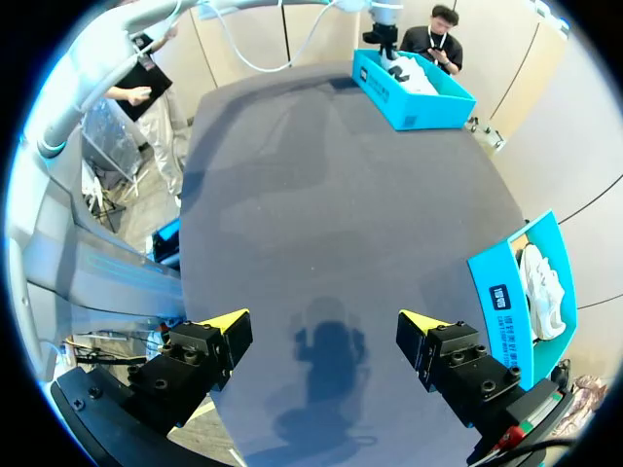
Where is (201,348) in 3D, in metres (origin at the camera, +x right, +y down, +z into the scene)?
(-0.049, 0.044, 0.062)

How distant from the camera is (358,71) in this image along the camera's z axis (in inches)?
21.84

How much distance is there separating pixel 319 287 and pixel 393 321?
0.160 meters

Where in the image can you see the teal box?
[501, 292]

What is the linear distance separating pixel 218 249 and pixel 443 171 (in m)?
0.601

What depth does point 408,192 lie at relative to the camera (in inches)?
17.74

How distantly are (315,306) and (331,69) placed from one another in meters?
0.920

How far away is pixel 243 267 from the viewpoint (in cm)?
39.9

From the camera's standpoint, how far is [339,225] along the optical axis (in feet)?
1.395

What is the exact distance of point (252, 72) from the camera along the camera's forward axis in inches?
56.20

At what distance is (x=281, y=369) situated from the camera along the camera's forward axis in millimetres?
331

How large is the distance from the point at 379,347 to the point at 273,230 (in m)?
0.321

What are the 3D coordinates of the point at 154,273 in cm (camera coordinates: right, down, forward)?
(-62.7, 12.7, 55.2)

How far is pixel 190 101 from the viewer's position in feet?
4.703

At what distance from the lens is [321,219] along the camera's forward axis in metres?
0.430

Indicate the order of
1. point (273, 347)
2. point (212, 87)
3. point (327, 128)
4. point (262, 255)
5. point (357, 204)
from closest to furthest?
1. point (273, 347)
2. point (262, 255)
3. point (357, 204)
4. point (327, 128)
5. point (212, 87)

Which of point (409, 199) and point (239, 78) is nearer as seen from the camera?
point (409, 199)

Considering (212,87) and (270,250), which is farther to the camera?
(212,87)
